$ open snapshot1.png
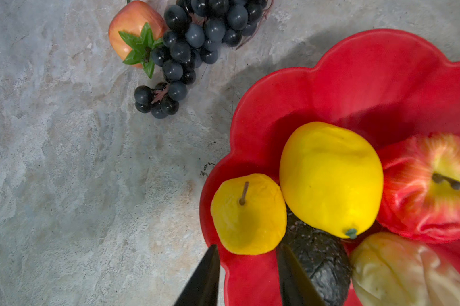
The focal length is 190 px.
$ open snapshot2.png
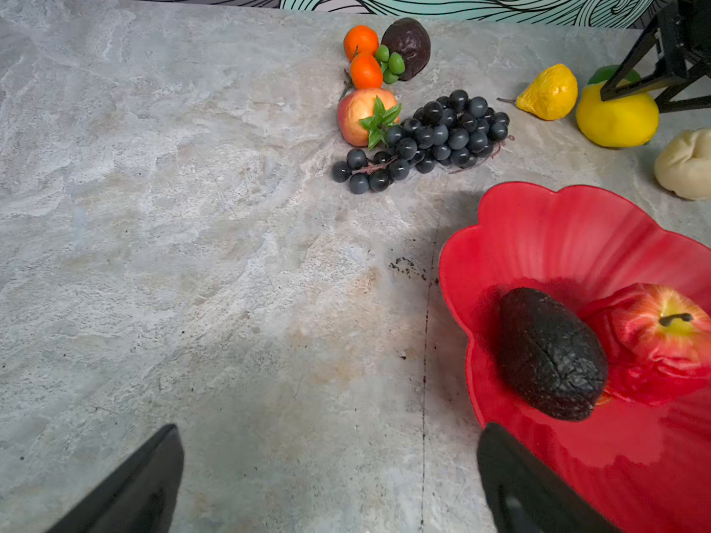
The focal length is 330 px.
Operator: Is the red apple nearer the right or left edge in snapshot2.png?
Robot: right
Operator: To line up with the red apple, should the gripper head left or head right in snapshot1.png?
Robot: right
